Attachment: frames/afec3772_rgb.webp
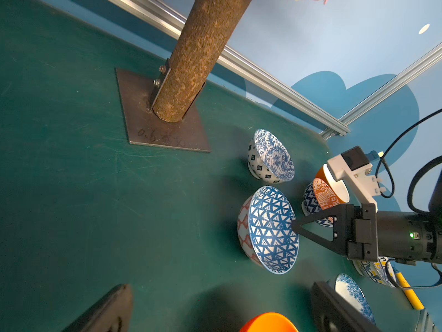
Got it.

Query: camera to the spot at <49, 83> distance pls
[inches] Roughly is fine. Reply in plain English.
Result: The camera is 9 in from the spot at <49, 83>.
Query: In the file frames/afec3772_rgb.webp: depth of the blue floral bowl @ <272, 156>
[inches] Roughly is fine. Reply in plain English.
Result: Maybe 16 in.
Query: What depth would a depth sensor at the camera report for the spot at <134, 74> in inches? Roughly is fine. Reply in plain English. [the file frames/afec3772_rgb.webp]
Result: The spot at <134, 74> sits about 13 in away.
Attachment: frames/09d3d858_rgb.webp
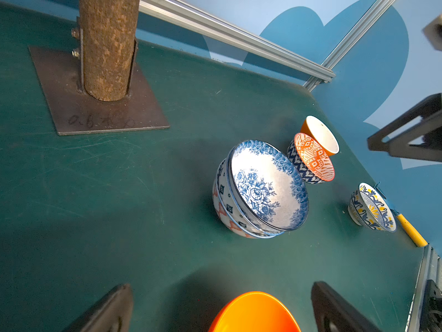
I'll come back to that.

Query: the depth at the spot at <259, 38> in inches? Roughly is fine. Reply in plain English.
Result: About 19 in from the camera.
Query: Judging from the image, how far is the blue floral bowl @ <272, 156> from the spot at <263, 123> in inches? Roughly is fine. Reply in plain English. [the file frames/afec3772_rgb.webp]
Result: Roughly 6 in in a straight line.
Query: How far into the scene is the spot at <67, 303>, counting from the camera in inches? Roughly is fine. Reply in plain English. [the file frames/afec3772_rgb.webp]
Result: The camera is 6 in from the spot at <67, 303>.
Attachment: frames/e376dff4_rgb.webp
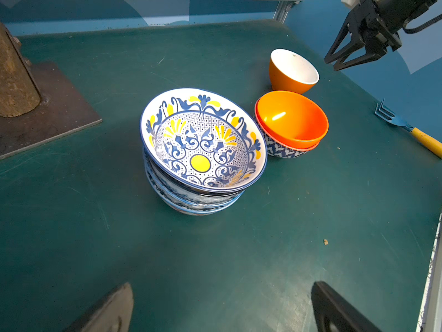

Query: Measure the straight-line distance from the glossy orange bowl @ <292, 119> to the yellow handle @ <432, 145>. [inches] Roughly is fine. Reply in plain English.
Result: roughly 17 in
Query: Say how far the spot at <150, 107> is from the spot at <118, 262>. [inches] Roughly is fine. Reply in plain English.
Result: The distance is about 6 in.
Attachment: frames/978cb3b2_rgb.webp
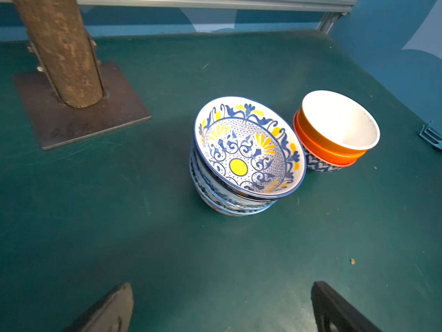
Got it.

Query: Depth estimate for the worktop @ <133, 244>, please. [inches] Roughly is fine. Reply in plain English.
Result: Its depth is about 8 in.
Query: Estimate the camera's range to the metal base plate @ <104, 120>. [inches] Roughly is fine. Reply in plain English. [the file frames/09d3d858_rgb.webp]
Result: About 10 in.
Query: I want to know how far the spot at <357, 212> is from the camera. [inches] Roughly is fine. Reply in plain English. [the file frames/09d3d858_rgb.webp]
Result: About 17 in.
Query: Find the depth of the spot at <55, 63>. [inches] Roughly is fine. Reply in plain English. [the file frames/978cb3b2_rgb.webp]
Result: The camera is 9 in from the spot at <55, 63>.
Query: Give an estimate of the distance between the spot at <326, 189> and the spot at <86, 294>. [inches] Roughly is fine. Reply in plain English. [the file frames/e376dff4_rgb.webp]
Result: Roughly 14 in in a straight line.
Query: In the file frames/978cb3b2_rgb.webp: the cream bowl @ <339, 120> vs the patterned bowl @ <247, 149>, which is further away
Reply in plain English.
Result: The cream bowl lies farther out.
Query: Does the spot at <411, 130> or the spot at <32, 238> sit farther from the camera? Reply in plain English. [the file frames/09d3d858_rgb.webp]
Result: The spot at <411, 130> is the farther one.
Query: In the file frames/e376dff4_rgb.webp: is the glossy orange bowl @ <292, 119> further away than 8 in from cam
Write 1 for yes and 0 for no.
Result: 1
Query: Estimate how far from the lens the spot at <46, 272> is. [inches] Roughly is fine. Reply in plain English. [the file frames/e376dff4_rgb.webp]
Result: It's roughly 7 in from the lens.
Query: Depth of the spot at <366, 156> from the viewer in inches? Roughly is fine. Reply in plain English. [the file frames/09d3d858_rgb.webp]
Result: 26 in.
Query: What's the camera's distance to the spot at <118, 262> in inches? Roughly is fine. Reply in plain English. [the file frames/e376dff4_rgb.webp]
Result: I'd say 7 in.
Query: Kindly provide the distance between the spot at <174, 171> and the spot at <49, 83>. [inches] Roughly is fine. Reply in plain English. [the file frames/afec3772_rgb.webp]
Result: Close to 7 in.
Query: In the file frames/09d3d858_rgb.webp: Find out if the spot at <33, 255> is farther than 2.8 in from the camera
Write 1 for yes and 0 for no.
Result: 1
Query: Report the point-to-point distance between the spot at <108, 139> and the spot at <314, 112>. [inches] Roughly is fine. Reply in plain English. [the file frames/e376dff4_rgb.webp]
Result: Around 12 in.
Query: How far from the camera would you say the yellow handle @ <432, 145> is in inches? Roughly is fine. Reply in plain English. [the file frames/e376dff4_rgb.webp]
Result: Approximately 18 in.
